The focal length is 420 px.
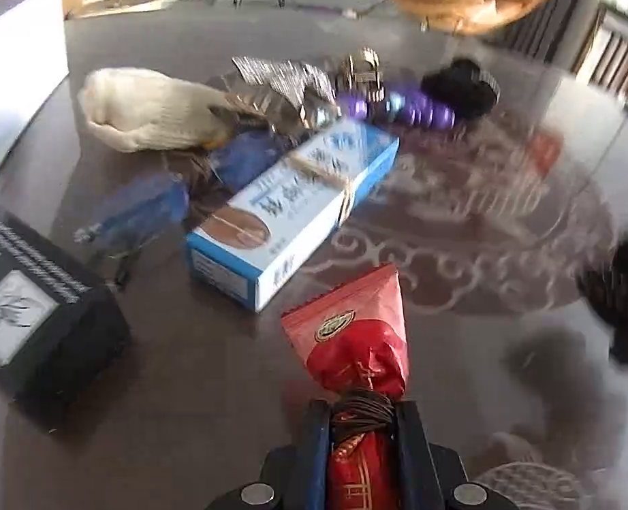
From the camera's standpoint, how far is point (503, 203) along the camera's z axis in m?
0.30

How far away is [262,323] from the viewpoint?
199 millimetres

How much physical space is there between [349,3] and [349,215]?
9.051 ft

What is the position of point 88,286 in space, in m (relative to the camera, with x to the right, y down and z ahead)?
(-0.088, 0.010, 0.146)

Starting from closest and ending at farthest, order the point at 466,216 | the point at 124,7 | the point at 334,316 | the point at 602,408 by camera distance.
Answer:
the point at 334,316
the point at 602,408
the point at 466,216
the point at 124,7

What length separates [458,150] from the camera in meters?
0.34

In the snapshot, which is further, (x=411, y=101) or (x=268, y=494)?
(x=411, y=101)

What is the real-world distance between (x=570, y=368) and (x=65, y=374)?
0.25 meters

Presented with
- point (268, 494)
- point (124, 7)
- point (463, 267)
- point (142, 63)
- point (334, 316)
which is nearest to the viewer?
point (268, 494)

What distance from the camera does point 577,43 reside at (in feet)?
6.30

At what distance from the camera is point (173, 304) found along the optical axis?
200 millimetres

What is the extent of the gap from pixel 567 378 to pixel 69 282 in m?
0.25

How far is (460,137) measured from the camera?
36.0cm

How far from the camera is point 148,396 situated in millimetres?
166

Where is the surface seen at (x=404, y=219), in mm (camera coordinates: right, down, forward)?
(58, -23, 264)

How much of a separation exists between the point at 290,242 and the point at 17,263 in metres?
0.12

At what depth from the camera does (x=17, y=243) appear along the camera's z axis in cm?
15.6

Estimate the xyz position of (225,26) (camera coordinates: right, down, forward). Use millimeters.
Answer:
(-125, -310, 501)

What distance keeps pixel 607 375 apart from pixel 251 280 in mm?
212

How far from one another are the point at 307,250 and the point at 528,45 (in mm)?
2766

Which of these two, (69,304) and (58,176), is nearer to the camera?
(69,304)

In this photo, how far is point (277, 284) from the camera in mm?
196
